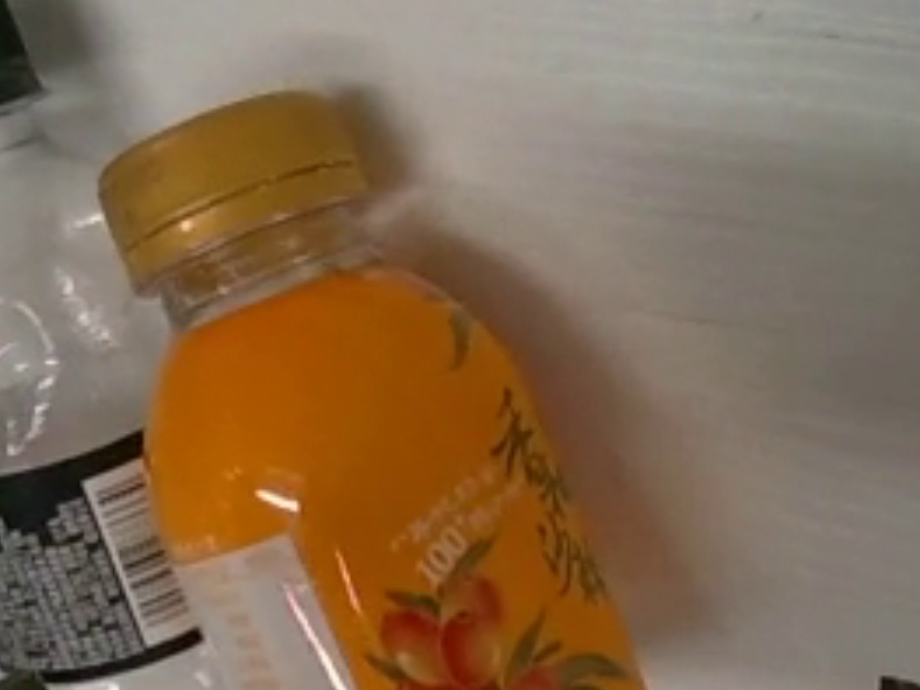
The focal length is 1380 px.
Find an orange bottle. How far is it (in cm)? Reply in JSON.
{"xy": [372, 530], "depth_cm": 19.5}
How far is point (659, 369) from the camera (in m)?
0.23
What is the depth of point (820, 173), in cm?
19.8
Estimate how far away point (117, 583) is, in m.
0.24
